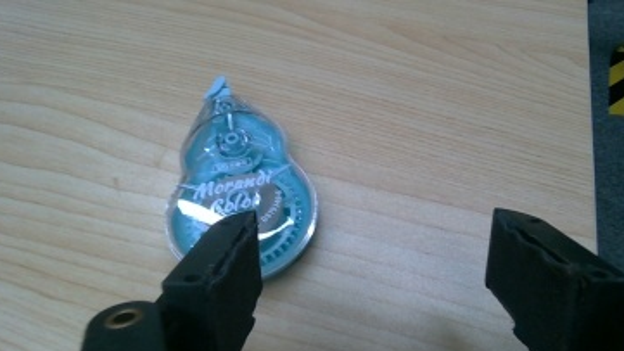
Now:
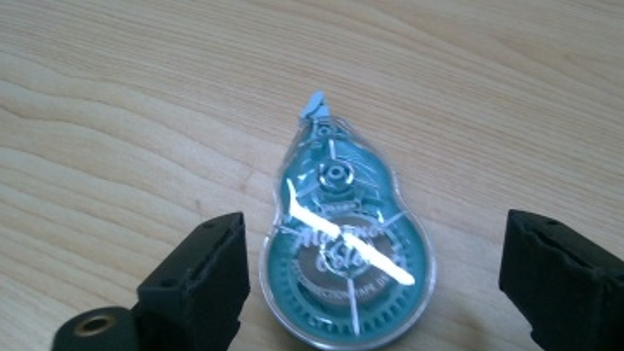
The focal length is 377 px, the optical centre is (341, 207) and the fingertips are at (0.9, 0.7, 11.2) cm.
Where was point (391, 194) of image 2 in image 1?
[282, 154]
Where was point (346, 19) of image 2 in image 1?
[254, 19]
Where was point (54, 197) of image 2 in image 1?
out of view
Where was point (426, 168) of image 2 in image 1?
[319, 135]
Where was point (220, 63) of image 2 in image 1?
[138, 62]
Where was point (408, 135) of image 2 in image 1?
[305, 109]
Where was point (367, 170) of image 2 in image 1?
[261, 135]
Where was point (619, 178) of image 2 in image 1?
[483, 130]
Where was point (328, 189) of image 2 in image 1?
[226, 153]
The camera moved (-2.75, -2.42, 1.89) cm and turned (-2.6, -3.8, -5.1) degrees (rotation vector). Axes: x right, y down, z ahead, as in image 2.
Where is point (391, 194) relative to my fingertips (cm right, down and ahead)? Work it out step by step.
Match in image 1: (282, 154)
Lens distortion: small
Without the rotation = (282, 154) rotated by (2.6, 3.8, 5.1) degrees = (313, 133)
Parallax in x = 313 − 391 = -78 px
Pixels from centre = 313 − 341 = -28 px
Depth = (focal length × move right − pixels from centre × move ahead) / parallax = (377 × (-2.75) − (-28) × 1.89) / (-78) = (-1036.75 − (-52.92)) / (-78) = -983.83 / (-78) = 12.6 cm
Right of the camera = (x − centre x) × depth / focal length = (391 − 341) × 12.6 / 377 = 1.7 cm
Down from the camera = (y − centre y) × depth / focal length = (194 − 207) × 12.6 / 377 = -0.4 cm
From the fingertips = (right, down, depth) − fingertips = (1.7, -0.4, 12.6) − (0.9, 0.7, 11.2) = (0.8, -1.1, 1.4) cm
Between the fingers? no
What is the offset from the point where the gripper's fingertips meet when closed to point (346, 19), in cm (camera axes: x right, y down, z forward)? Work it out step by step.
Match in image 1: (254, 19)
Lens distortion: small
Without the rotation = (254, 19) rotated by (2.6, 3.8, 5.1) degrees = (296, -7)
Parallax in x = 296 − 346 = -50 px
Pixels from centre = 296 − 341 = -45 px
Depth = (focal length × move right − pixels from centre × move ahead) / parallax = (377 × (-2.75) − (-45) × 1.89) / (-50) = (-1036.75 − (-85.05)) / (-50) = -951.7 / (-50) = 19.0 cm
Right of the camera = (x − centre x) × depth / focal length = (346 − 341) × 19.0 / 377 = 0.3 cm
Down from the camera = (y − centre y) × depth / focal length = (19 − 207) × 19.0 / 377 = -9.5 cm
From the fingertips = (right, down, depth) − fingertips = (0.3, -9.5, 19.0) − (0.9, 0.7, 11.2) = (-0.6, -10.2, 7.8) cm
Between the fingers? no
